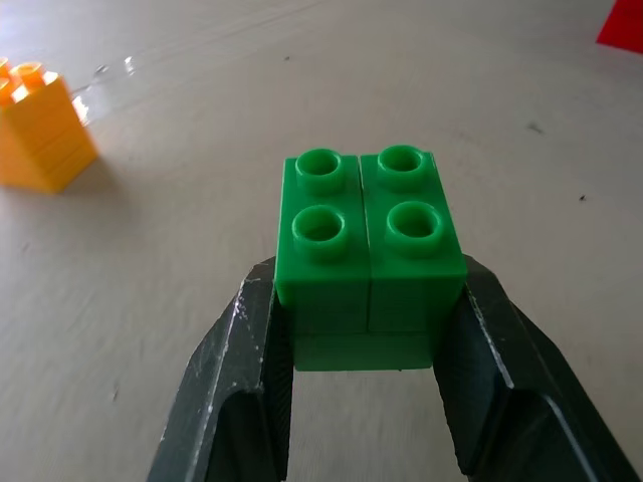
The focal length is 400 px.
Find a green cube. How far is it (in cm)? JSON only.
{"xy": [323, 268], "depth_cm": 6.9}
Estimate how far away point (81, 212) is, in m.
0.174
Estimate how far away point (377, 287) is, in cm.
6.9
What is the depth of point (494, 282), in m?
0.072
